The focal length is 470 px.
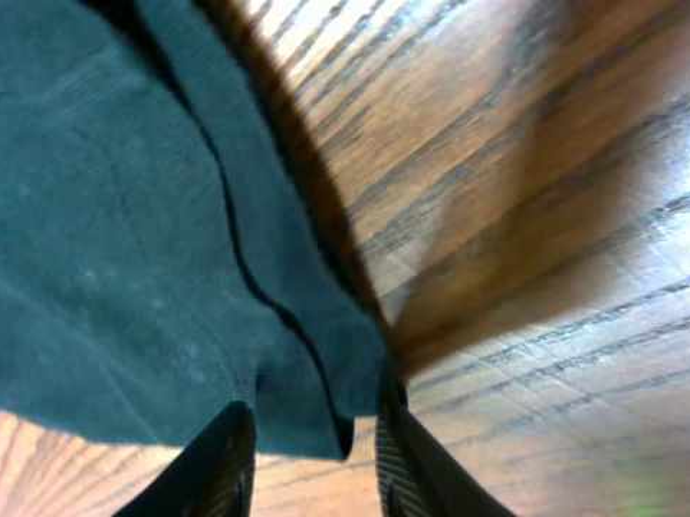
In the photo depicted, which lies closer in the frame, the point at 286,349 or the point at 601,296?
the point at 601,296

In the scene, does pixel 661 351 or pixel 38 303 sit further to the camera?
pixel 38 303

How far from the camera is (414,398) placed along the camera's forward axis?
0.347ft

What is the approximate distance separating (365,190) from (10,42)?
0.062m

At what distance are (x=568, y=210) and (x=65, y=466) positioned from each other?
24.4cm

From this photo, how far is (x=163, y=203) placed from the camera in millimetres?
83

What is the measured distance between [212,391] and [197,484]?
0.188 ft

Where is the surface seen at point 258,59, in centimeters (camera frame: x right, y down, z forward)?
(-1.3, -2.9, 6.7)

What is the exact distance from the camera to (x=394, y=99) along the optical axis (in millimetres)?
65

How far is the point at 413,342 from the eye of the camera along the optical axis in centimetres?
9.4

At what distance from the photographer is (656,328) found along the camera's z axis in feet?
0.252

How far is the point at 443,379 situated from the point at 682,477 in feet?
0.163

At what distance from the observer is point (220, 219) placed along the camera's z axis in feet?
0.267

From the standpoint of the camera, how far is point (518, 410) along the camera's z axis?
0.098 meters

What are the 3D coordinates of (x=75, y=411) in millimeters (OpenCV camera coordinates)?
(-88, 50, 146)

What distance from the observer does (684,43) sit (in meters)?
0.053

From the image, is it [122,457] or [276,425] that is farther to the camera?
[122,457]

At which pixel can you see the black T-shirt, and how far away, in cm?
(46, 246), 9.9 cm
